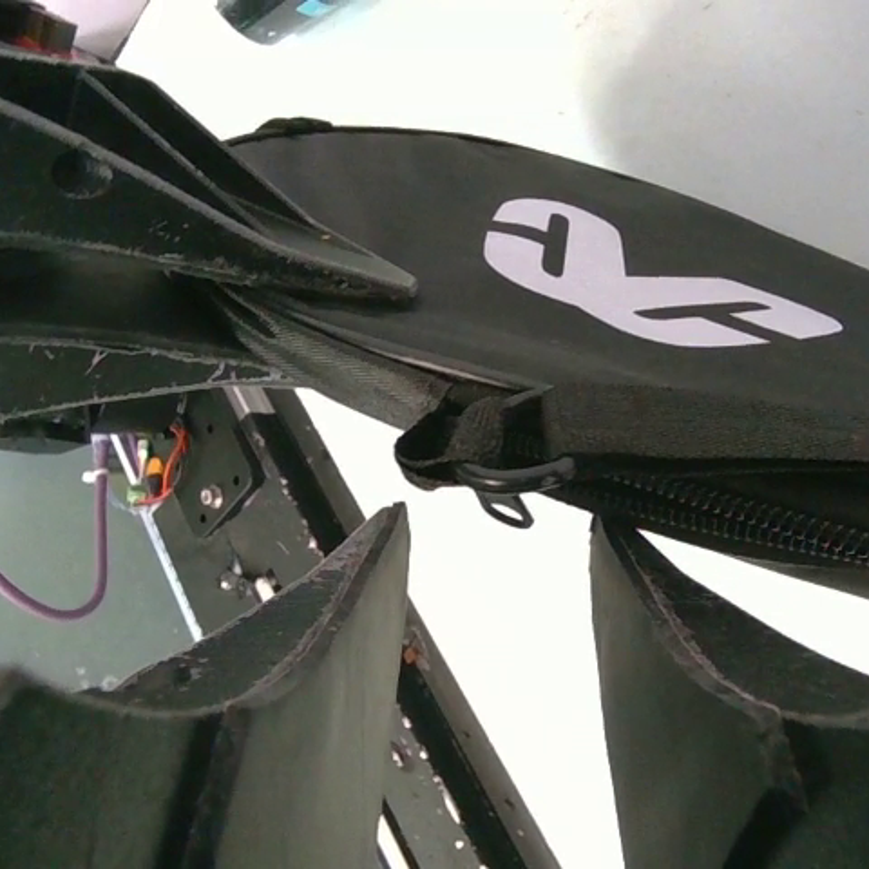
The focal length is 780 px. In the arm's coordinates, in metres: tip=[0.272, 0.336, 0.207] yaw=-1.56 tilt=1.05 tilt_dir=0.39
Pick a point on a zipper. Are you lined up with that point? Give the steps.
Zipper: pixel (819, 529)
Where the gripper would land if it went straight down: (765, 497)
Offset right in the picture ≈ 0.056 m
Offset up in the picture ≈ 0.000 m
Picture right, in the arm's axes = (cos(yaw), sin(yaw)) = (cos(-1.56), sin(-1.56)) = (0.011, -1.000)
Picture up, in the arm's axes = (-sin(yaw), cos(yaw)) = (1.000, 0.011)
Move = offset right · picture right + offset up · picture up = 0.056 · (0.011, -1.000) + 0.000 · (1.000, 0.011) = (0.001, -0.056) m
Goal = tip + move = (0.272, 0.336) + (0.001, -0.056) = (0.273, 0.280) m
Length of the move = √(0.001² + (-0.056)²) = 0.056 m
Lined up (within 0.02 m)? 0.056 ≥ 0.02, so no
